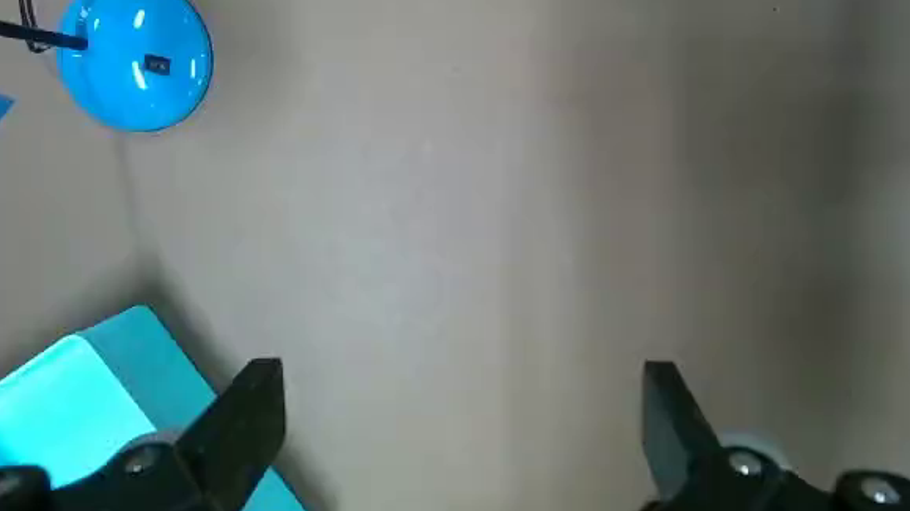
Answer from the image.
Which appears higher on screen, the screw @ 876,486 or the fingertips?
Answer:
The fingertips
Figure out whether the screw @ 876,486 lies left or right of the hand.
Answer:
Right
